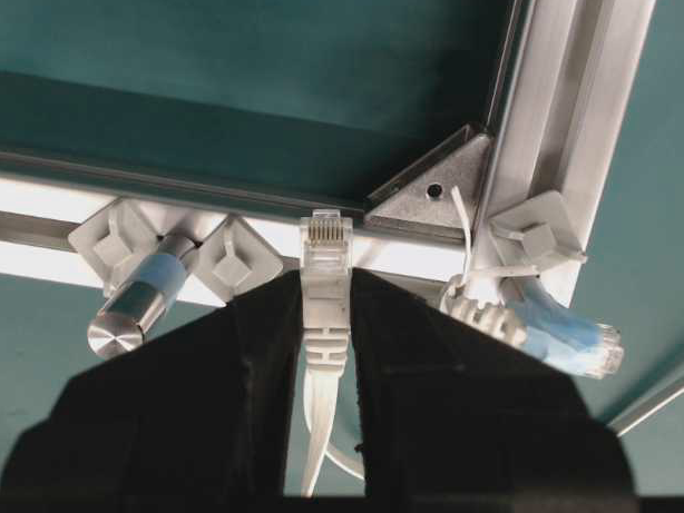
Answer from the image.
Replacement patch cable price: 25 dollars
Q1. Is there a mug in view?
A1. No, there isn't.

Q2. Depth ordering question: the blue-banded post located at (137, 305) in front of the surface at (539, 169) relative to the camera? Return a boolean.
A2. True

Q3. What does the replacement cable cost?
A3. The replacement patch cable costs 25 dollars.

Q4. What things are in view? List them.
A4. Network cable plugs, metal frame, corner bracket, metal post, white mounts, black gripper

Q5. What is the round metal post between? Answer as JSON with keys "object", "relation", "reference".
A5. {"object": "round metal post", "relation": "between", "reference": "two white square mounts"}

